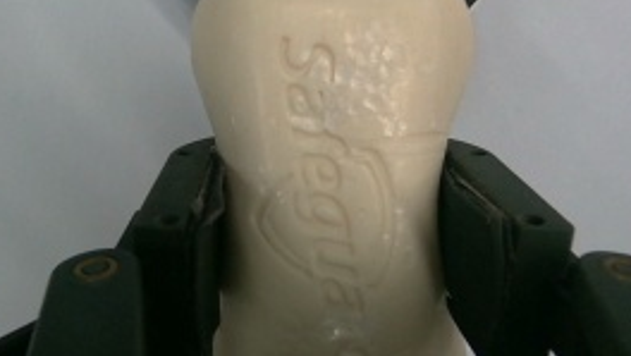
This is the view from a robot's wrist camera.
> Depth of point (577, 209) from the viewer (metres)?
0.209
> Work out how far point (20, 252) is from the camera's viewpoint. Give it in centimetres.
18.6
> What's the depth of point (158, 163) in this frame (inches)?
7.6
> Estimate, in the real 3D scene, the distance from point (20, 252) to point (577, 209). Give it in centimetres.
21.2
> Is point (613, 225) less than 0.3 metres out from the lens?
Yes.
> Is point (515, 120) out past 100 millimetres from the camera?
Yes.
